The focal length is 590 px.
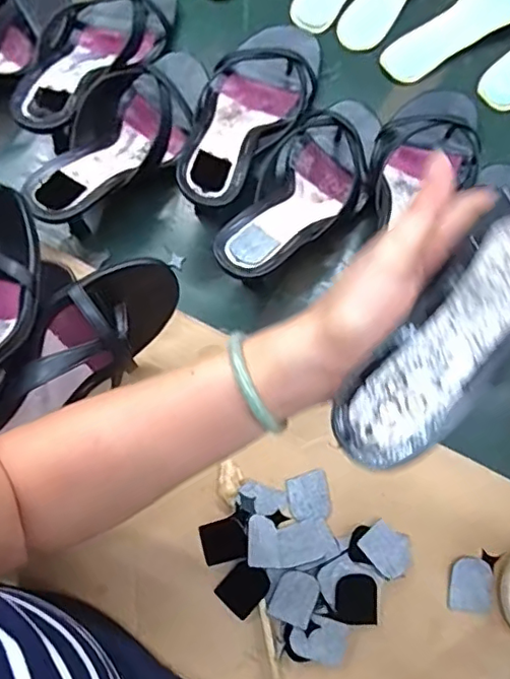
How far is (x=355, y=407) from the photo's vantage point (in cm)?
29.4

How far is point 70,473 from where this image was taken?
323 millimetres

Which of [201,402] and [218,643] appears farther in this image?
[218,643]

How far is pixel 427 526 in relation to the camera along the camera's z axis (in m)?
0.43

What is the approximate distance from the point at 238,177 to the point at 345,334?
0.27m

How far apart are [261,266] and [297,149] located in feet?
0.53

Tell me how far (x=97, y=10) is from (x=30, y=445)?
48.5cm

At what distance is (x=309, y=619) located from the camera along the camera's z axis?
1.279 ft

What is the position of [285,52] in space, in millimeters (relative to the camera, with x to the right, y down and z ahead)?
(29, -268, 599)

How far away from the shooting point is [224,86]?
0.60 m

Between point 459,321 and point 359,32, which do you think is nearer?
point 459,321

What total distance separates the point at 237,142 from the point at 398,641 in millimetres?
439

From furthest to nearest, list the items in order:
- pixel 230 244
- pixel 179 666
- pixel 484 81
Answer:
pixel 484 81, pixel 230 244, pixel 179 666

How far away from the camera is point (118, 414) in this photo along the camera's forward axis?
12.70 inches

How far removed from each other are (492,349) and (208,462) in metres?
0.17

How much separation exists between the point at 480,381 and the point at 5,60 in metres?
0.55

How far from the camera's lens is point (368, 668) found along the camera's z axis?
0.39 m

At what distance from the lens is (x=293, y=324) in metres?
0.30

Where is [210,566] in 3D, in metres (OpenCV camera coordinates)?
(-0.033, 0.169, 0.417)

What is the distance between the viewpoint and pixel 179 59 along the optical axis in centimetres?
62.3

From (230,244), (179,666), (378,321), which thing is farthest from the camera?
(230,244)

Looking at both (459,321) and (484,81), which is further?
(484,81)

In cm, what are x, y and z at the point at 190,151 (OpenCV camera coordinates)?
(-5.5, -15.6, 52.2)
